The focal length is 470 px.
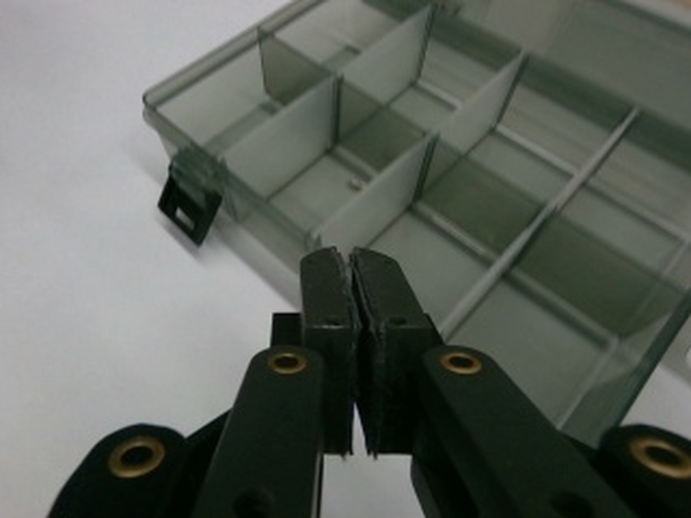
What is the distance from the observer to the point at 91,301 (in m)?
0.179

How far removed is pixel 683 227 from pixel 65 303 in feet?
0.842

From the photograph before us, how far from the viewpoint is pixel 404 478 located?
0.154m

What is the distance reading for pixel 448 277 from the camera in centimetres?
19.1

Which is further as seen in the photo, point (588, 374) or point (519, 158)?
point (519, 158)

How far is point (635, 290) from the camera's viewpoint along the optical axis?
15.8 centimetres

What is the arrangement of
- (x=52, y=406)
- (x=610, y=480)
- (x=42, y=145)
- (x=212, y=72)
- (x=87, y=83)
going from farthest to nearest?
(x=87, y=83) → (x=42, y=145) → (x=212, y=72) → (x=52, y=406) → (x=610, y=480)

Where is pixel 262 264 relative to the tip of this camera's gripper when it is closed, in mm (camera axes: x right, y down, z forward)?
(-33, -6, 78)

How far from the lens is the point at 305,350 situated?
0.246ft

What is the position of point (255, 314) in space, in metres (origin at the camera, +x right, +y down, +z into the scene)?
(-0.035, 0.021, 0.180)

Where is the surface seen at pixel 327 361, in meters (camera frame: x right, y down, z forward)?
(-0.003, 0.017, 0.079)

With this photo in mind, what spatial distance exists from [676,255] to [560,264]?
61mm

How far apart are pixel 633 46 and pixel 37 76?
327mm

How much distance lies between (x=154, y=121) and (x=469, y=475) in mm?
173

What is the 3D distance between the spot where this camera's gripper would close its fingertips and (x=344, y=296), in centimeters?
2.5

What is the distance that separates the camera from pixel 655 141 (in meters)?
0.187

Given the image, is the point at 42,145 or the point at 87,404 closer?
the point at 87,404

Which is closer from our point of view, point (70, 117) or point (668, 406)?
point (668, 406)

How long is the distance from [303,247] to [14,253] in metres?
0.132

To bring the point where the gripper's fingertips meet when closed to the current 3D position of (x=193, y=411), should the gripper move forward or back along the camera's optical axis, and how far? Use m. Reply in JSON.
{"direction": "forward", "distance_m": 0.047}

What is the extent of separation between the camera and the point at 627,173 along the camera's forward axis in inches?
8.69

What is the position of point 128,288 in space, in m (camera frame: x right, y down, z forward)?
(-0.088, 0.012, 0.183)

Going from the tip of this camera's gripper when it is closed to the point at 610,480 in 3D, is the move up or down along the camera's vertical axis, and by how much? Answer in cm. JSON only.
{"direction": "down", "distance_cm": 1.8}

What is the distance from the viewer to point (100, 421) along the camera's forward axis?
156mm

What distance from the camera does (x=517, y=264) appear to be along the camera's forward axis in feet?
0.633

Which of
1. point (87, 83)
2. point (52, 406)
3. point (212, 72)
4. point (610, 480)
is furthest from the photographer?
point (87, 83)

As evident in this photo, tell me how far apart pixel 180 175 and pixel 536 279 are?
0.478 ft
